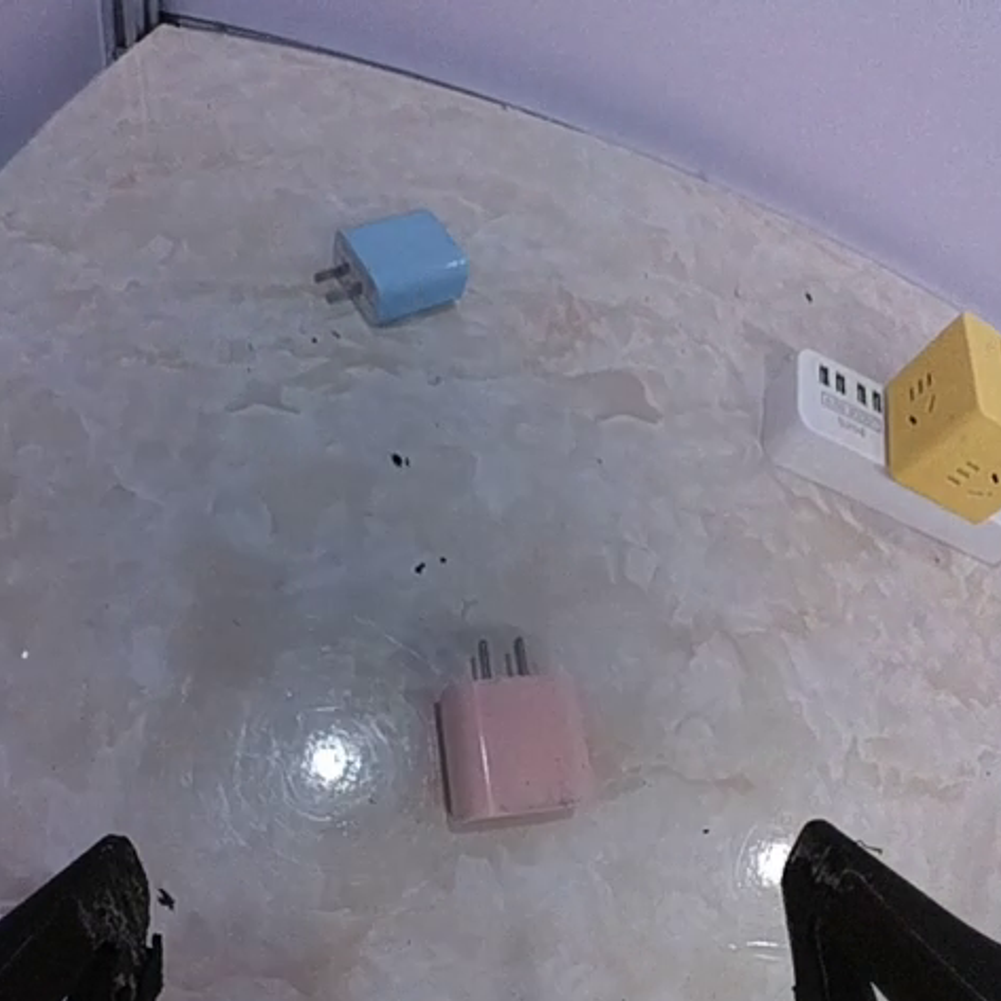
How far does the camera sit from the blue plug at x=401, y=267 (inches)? Around 11.4 in.
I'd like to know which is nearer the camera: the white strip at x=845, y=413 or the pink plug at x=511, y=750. The pink plug.
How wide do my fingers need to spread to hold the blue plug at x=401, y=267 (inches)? Around 2.1 in.
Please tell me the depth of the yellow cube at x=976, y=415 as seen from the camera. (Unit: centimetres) Around 23.6 cm.
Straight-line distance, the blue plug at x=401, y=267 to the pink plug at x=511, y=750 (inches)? Around 7.4 in.
